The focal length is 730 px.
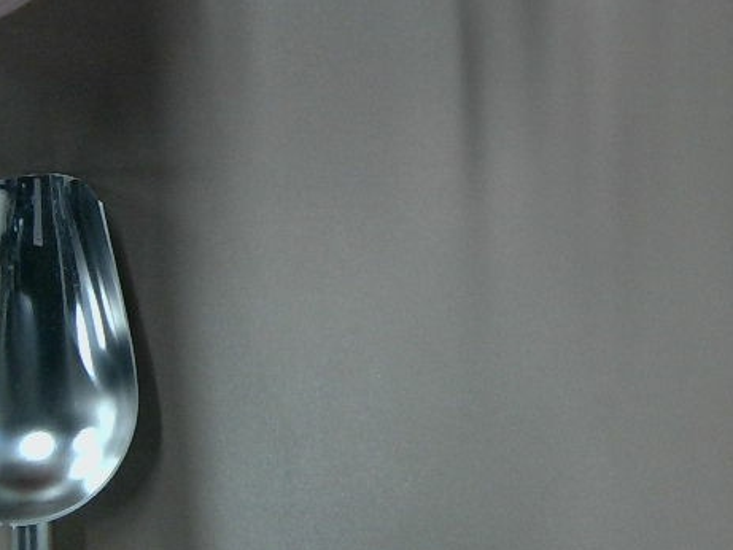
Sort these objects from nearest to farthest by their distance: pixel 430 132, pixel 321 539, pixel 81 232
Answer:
1. pixel 81 232
2. pixel 430 132
3. pixel 321 539

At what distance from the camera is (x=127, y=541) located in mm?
357

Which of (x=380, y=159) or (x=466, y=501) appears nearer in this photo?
(x=380, y=159)

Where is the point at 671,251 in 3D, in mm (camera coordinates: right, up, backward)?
(145, 11, -355)

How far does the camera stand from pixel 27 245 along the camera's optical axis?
1.010 feet

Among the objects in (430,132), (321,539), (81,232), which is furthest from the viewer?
(321,539)

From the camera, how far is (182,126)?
0.33 meters

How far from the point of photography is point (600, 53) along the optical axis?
0.34 meters

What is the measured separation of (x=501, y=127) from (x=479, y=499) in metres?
0.18

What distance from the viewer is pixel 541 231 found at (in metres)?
0.35

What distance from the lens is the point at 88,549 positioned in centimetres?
35.6

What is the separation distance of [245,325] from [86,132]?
115mm

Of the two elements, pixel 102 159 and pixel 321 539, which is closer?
pixel 102 159

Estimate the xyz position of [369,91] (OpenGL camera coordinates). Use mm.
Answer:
(1, 85, -335)

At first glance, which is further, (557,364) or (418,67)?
(557,364)

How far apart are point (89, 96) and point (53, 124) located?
2.1 cm

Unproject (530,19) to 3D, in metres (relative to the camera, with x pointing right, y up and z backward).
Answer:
(0.075, 0.118, -0.335)

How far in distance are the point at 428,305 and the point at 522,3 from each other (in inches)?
5.77

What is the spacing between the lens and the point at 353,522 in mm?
364

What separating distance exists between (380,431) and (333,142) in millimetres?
140

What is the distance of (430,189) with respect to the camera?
0.34 m

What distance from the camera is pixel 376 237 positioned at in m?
0.34

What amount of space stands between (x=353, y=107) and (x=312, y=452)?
16.5 centimetres
